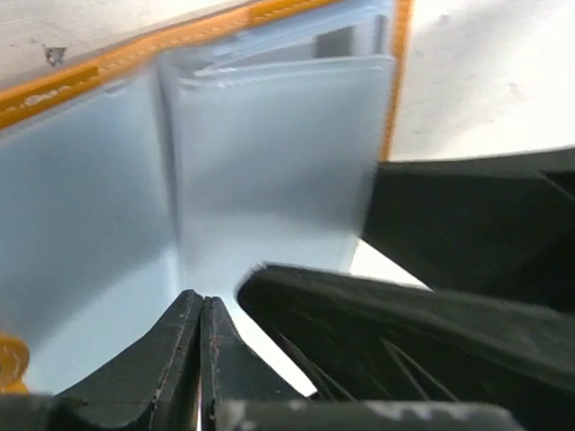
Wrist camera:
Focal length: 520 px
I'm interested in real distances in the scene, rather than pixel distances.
[INFO] d(point (133,400), point (232,127)): 8.4 cm
[INFO] point (87,383) camera range: 7.9 cm
[INFO] lens-to-point (255,136) distance: 14.3 cm
[INFO] camera depth of point (133,400): 7.2 cm
[INFO] closest between point (232,127) and point (414,87): Point (232,127)
[INFO] point (481,136) distance to camera: 24.9 cm
